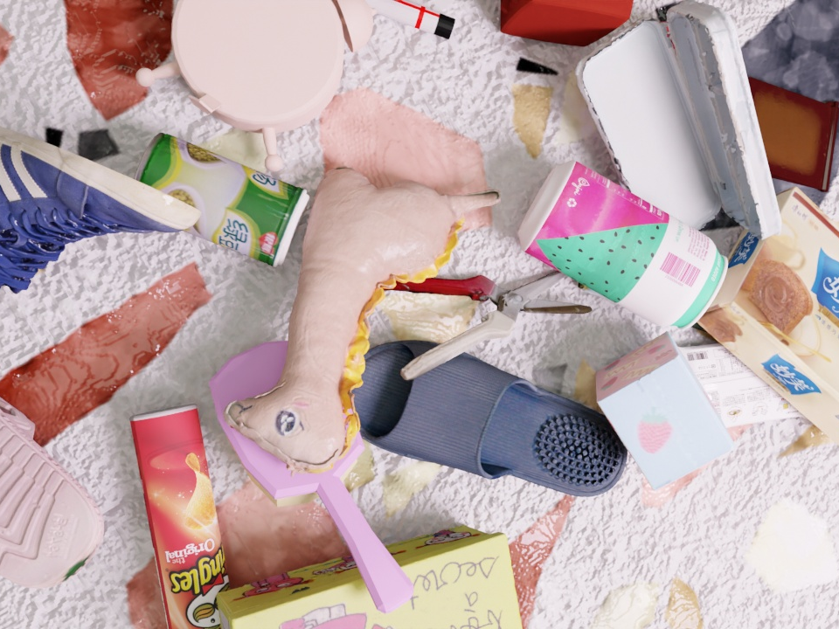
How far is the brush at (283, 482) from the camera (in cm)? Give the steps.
Opposite edges: (230, 360), (412, 595)
True size across the line of sight ≈ 22.6 cm
Size in pixels = sqrt((412 - 230)^2 + (595 - 360)^2) = 297 px
Focal length ≈ 800 px
Distance = focal length * true size / size in pixels = 800 * 22.6 / 297 = 60.9 cm
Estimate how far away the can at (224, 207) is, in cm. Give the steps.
Opposite edges: (140, 168), (295, 230)
True size across the line of sight ≈ 13.2 cm
Size in pixels = sqrt((295 - 140)^2 + (230 - 168)^2) = 167 px
Distance = focal length * true size / size in pixels = 800 * 13.2 / 167 = 63.2 cm
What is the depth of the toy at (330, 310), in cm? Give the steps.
Opposite edges: (418, 183), (252, 441)
True size across the line of sight ≈ 23.9 cm
Size in pixels = sqrt((418 - 252)^2 + (441 - 183)^2) = 307 px
Distance = focal length * true size / size in pixels = 800 * 23.9 / 307 = 62.3 cm
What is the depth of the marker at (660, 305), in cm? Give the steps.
Opposite edges: (613, 300), (715, 296)
True size across the line of sight ≈ 9.4 cm
Size in pixels = sqrt((715 - 613)^2 + (300 - 296)^2) = 102 px
Distance = focal length * true size / size in pixels = 800 * 9.4 / 102 = 73.7 cm
